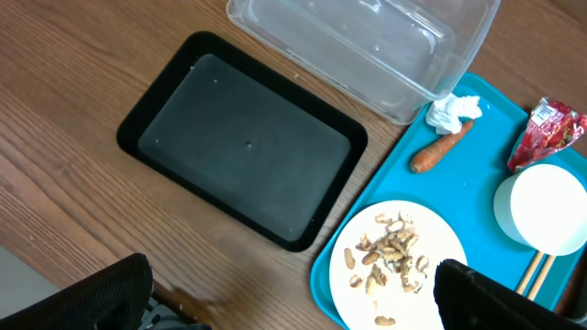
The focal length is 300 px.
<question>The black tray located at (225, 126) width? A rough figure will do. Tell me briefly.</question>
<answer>19 cm or so.</answer>
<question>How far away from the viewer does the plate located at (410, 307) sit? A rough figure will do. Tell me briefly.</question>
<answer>It's roughly 38 cm from the lens.</answer>
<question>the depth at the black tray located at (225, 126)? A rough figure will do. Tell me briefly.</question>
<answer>Close to 40 cm.</answer>
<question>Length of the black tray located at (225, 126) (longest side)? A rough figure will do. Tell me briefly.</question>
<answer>Somewhere around 27 cm.</answer>
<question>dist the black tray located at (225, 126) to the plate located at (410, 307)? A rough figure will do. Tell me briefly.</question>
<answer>Roughly 34 cm.</answer>
